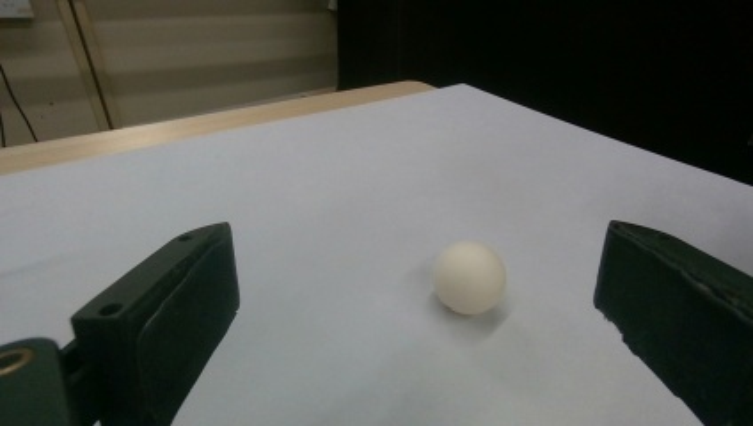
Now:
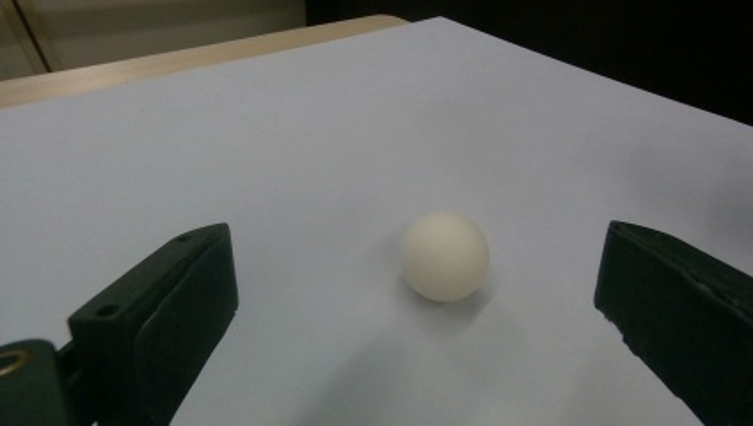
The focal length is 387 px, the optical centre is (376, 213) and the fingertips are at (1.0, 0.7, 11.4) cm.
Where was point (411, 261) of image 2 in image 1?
[442, 281]
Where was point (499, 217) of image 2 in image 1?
[516, 252]
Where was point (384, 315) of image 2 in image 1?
[419, 324]
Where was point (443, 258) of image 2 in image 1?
[469, 276]
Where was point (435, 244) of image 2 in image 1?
[462, 265]
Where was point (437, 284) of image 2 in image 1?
[464, 297]
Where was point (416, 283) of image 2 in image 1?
[447, 298]
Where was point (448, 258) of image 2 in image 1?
[473, 276]
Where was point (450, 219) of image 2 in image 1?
[474, 246]
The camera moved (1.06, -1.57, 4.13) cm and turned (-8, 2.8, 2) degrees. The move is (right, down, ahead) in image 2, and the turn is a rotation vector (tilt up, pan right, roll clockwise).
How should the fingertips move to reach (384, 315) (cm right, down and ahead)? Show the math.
Match in image 1: (419, 324)
Lens distortion: small
Corrected for the turn = (419, 324) rotated by (8, -2.8, -2) degrees = (402, 266)
Parallax in y = 266 - 315 = -49 px
Pixels from centre = 266 - 213 = 53 px
Depth = (focal length · move down - pixels from centre · move ahead) / parallax = (387 · (-1.57) - 53 · 4.13) / (-49) = (-607.59 - 218.89) / (-49) = -826.48 / (-49) = 16.9 cm
Right of the camera = (x - centre x) · depth / focal length = (384 - 376) · 16.9 / 387 = 0.3 cm
Down from the camera = (y - centre y) · depth / focal length = (315 - 213) · 16.9 / 387 = 4.5 cm
Offset = (right, down, depth) - fingertips = (0.3, 4.5, 16.9) - (1.0, 0.7, 11.4) = (-0.7, 3.8, 5.5) cm
Between the fingers? no
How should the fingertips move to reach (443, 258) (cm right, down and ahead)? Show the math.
Match in image 1: (469, 276)
Lens distortion: small
Corrected for the turn = (469, 276) rotated by (8, -2.8, -2) degrees = (449, 218)
Parallax in y = 218 - 258 = -40 px
Pixels from centre = 218 - 213 = 5 px
Depth = (focal length · move down - pixels from centre · move ahead) / parallax = (387 · (-1.57) - 5 · 4.13) / (-40) = (-607.59 - 20.65) / (-40) = -628.24 / (-40) = 15.7 cm
Right of the camera = (x - centre x) · depth / focal length = (443 - 376) · 15.7 / 387 = 2.7 cm
Down from the camera = (y - centre y) · depth / focal length = (258 - 213) · 15.7 / 387 = 1.8 cm
Offset = (right, down, depth) - fingertips = (2.7, 1.8, 15.7) - (1.0, 0.7, 11.4) = (1.7, 1.1, 4.3) cm
Between the fingers? no
